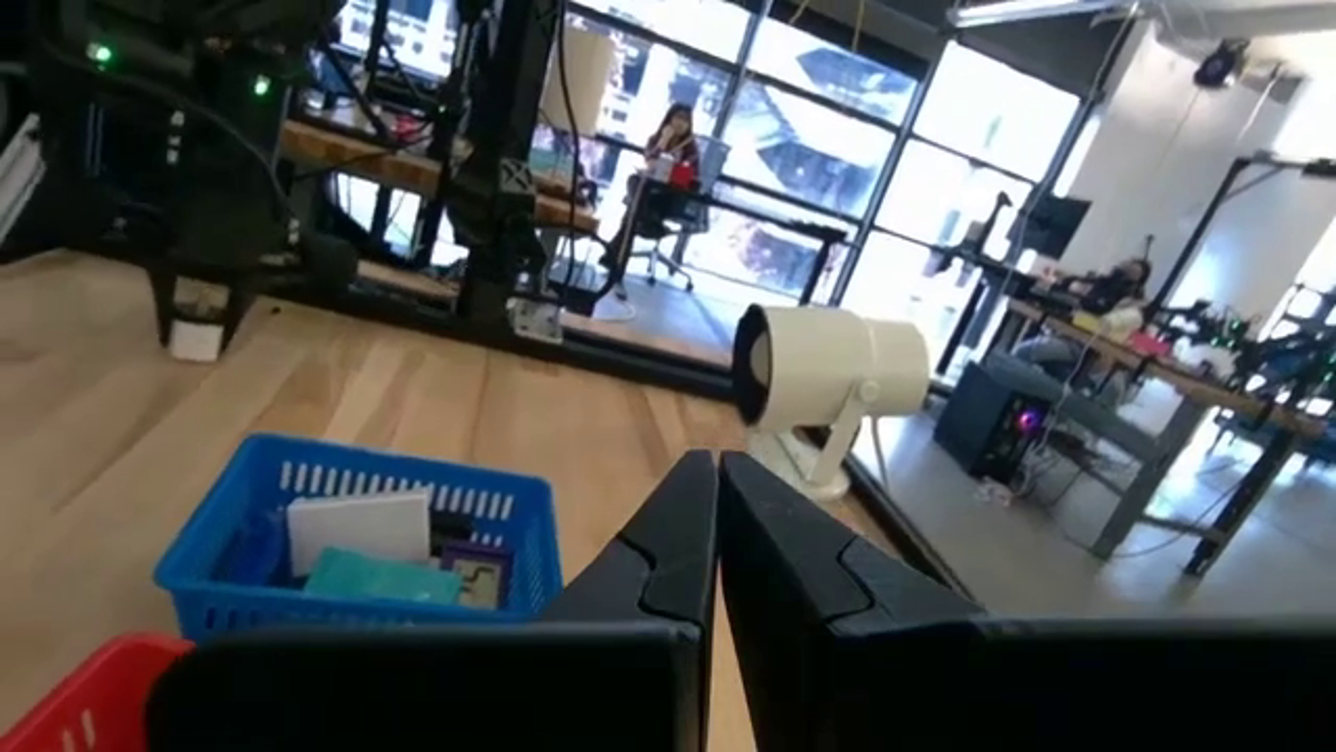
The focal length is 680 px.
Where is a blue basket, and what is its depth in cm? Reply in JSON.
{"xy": [253, 491], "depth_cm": 32.3}
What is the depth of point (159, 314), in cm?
47.1
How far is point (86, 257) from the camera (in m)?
0.579
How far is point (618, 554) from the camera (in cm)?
7.1
